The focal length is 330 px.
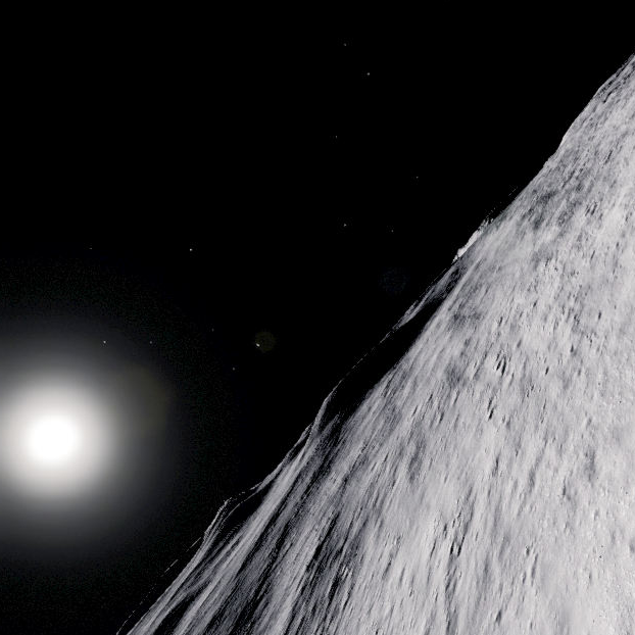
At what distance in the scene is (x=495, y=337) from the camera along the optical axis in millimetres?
23906

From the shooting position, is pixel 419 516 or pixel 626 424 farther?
pixel 419 516

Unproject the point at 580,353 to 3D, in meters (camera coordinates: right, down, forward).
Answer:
(10.10, 1.40, 12.41)

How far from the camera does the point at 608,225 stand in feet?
53.4

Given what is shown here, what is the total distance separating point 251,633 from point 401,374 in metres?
38.5

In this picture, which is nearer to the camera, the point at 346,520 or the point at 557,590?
the point at 557,590

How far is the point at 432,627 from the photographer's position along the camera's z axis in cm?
1297

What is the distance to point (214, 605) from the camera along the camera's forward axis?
58.8 meters

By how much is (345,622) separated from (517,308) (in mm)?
24006

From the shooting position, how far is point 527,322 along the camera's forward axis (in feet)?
64.5

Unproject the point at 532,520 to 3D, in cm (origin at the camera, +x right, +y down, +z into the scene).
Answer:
(684, 643, 1032)

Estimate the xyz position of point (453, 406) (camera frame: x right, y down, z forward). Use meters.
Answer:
(10.10, 6.60, 24.02)

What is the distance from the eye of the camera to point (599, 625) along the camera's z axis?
262 inches

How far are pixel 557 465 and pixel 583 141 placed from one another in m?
52.3

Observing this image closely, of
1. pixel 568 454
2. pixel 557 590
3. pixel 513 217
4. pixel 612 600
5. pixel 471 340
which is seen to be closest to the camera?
pixel 612 600

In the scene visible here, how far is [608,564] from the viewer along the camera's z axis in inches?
278

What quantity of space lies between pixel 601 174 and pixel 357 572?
3379cm

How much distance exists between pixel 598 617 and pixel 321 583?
2921cm

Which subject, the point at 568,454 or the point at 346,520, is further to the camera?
the point at 346,520

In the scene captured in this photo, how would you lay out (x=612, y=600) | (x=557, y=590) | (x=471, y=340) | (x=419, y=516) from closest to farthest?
(x=612, y=600), (x=557, y=590), (x=419, y=516), (x=471, y=340)

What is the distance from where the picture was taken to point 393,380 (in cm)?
5975

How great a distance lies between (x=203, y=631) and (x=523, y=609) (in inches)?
2590

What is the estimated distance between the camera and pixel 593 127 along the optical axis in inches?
1748
